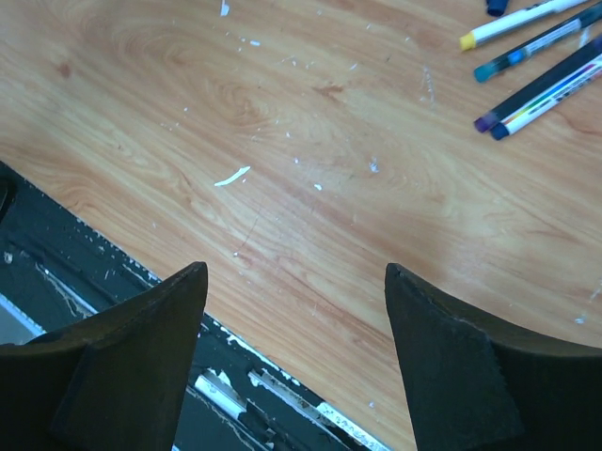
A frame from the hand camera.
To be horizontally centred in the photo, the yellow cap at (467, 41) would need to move left.
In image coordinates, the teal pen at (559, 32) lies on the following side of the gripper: right.
